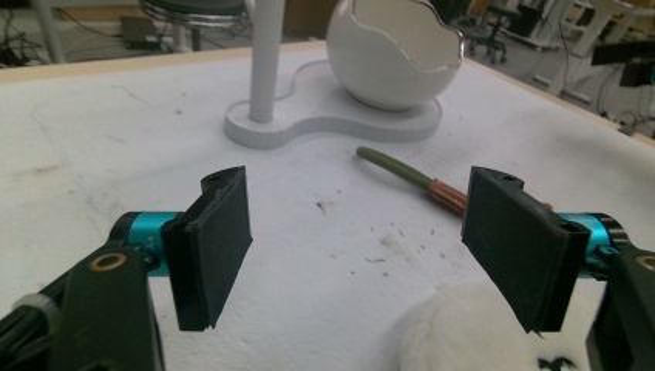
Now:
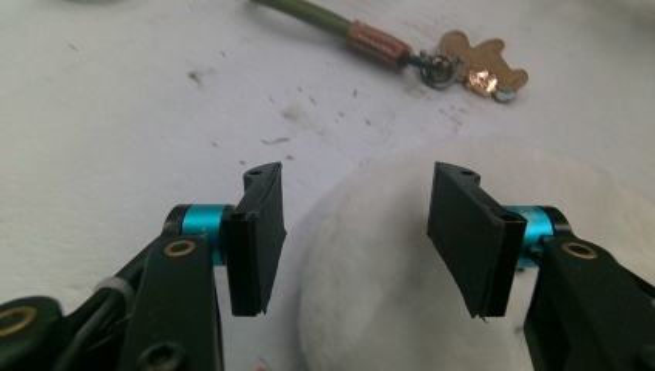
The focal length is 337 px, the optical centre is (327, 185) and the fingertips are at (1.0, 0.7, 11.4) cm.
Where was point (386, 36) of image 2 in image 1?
[458, 192]
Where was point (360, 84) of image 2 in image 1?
[436, 225]
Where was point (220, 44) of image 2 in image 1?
[337, 184]
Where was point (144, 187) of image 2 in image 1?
[287, 279]
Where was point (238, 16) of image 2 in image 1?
[348, 165]
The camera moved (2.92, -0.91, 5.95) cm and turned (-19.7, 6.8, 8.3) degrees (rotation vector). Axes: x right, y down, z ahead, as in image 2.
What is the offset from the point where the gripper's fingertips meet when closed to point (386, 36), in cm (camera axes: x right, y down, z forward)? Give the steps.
In image 1: (458, 192)
Lens distortion: small
With the camera's turn undone = (458, 192) rotated by (19.7, -6.8, -8.3) degrees = (411, 57)
Shift in x = 411 - 386 = 25 px
Pixels from centre = 411 - 327 = 84 px
Depth = (focal length · move right - pixels from centre · move ahead) / shift = (337 · 2.92 - 84 · 5.95) / 25 = (984.04 - 499.8) / 25 = 484.24 / 25 = 19.4 cm
Right of the camera = (x - centre x) · depth / focal length = (386 - 327) · 19.4 / 337 = 3.4 cm
Down from the camera = (y - centre y) · depth / focal length = (36 - 185) · 19.4 / 337 = -8.6 cm
From the fingertips = (right, down, depth) - fingertips = (3.4, -8.6, 19.4) - (1.0, 0.7, 11.4) = (2.4, -9.3, 8.0) cm
Between the fingers? no
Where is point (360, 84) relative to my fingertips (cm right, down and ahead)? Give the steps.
In image 1: (436, 225)
Lens distortion: small
With the camera's turn undone = (436, 225) rotated by (19.7, -6.8, -8.3) degrees = (391, 95)
Shift in x = 391 - 360 = 31 px
Pixels from centre = 391 - 327 = 64 px
Depth = (focal length · move right - pixels from centre · move ahead) / shift = (337 · 2.92 - 64 · 5.95) / 31 = (984.04 - 380.8) / 31 = 603.24 / 31 = 19.5 cm
Right of the camera = (x - centre x) · depth / focal length = (360 - 327) · 19.5 / 337 = 1.9 cm
Down from the camera = (y - centre y) · depth / focal length = (84 - 185) · 19.5 / 337 = -5.8 cm
From the fingertips = (right, down, depth) - fingertips = (1.9, -5.8, 19.5) - (1.0, 0.7, 11.4) = (0.9, -6.5, 8.1) cm
Between the fingers? no
